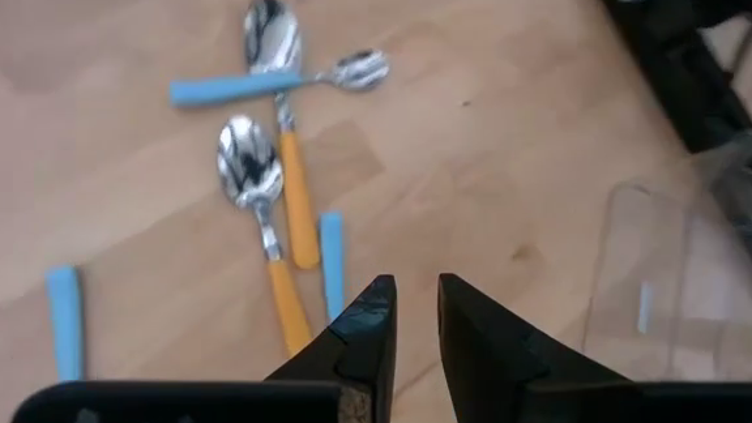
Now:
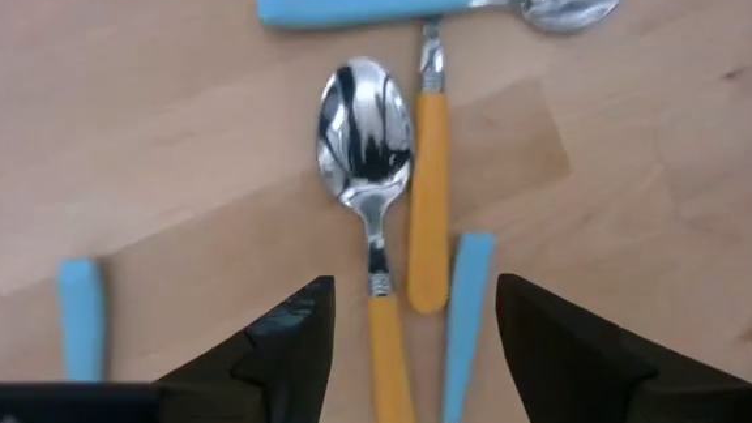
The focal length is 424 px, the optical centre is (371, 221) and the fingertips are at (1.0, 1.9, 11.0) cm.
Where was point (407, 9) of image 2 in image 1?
[263, 87]
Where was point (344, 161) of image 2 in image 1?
[235, 177]
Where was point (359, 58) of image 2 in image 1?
[236, 115]
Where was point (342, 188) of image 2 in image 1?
[238, 194]
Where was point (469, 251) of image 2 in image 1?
[327, 225]
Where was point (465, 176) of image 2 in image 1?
[317, 181]
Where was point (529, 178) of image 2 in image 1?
[358, 177]
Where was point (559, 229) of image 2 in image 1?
[383, 205]
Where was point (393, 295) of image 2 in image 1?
[283, 259]
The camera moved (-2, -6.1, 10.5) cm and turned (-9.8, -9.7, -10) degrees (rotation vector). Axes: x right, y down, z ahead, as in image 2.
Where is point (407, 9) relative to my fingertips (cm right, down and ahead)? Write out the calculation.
In image 1: (263, 87)
Lens distortion: small
Without the rotation = (263, 87) rotated by (9.8, 9.7, 10) degrees = (364, -5)
Shift in x = 364 - 407 = -43 px
Pixels from centre = 364 - 371 = -7 px
Depth = (focal length · move right - pixels from centre · move ahead) / shift = (424 · (-2) - (-7) · 10.5) / (-43) = (-848 - (-73.5)) / (-43) = -774.5 / (-43) = 18.0 cm
Right of the camera = (x - centre x) · depth / focal length = (407 - 371) · 18.0 / 424 = 1.5 cm
Down from the camera = (y - centre y) · depth / focal length = (9 - 221) · 18.0 / 424 = -9.0 cm
From the fingertips = (right, down, depth) - fingertips = (1.5, -9.0, 18.0) - (1.0, 1.9, 11.0) = (0.5, -10.9, 7.0) cm
Is that point where the fingertips would close? no
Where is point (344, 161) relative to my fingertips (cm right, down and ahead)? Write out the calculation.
In image 1: (235, 177)
Lens distortion: small
Without the rotation = (235, 177) rotated by (9.8, 9.7, 10) degrees = (323, 88)
Shift in y = 88 - 161 = -73 px
Pixels from centre = 88 - 221 = -133 px
Depth = (focal length · move down - pixels from centre · move ahead) / shift = (424 · (-6.1) - (-133) · 10.5) / (-73) = (-2586.4 - (-1396.5)) / (-73) = -1189.9 / (-73) = 16.3 cm
Right of the camera = (x - centre x) · depth / focal length = (344 - 371) · 16.3 / 424 = -1.0 cm
Down from the camera = (y - centre y) · depth / focal length = (161 - 221) · 16.3 / 424 = -2.3 cm
From the fingertips = (right, down, depth) - fingertips = (-1.0, -2.3, 16.3) - (1.0, 1.9, 11.0) = (-2.0, -4.2, 5.3) cm
Is that point where the fingertips would close? no
